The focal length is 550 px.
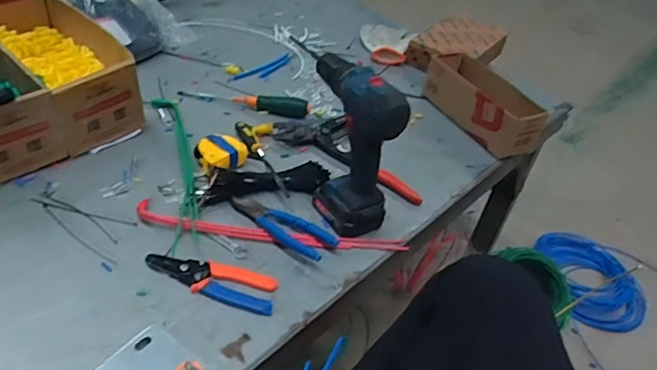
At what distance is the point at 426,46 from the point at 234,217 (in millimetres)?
653

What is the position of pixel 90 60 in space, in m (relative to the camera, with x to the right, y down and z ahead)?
(-0.398, -0.207, 0.918)

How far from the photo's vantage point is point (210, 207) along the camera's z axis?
29.94 inches

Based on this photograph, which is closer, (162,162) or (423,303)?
(423,303)

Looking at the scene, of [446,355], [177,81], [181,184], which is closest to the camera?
[446,355]

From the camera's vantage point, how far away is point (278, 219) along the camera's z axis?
0.756m

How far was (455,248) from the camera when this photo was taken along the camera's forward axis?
56.60 inches

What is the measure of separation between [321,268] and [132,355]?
24.7 centimetres

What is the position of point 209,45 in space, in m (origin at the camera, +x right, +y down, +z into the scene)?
(-0.259, -0.305, 1.199)

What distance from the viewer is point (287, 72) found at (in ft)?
3.640

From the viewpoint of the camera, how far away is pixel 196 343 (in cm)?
59.4

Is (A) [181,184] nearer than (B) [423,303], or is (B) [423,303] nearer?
(B) [423,303]

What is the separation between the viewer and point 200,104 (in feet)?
3.237

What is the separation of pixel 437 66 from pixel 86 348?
0.786m

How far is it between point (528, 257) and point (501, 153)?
0.392 metres

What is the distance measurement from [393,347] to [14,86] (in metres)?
0.667

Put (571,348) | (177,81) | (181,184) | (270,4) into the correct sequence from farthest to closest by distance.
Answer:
(270,4)
(571,348)
(177,81)
(181,184)

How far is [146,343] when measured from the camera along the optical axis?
0.580 meters

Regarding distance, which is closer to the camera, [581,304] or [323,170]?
[323,170]

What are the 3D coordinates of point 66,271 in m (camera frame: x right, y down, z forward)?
(-0.311, 0.103, 0.653)

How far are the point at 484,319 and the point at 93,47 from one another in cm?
75.2

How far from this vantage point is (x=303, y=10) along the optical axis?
54.91 inches

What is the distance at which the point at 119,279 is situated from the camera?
0.652 meters
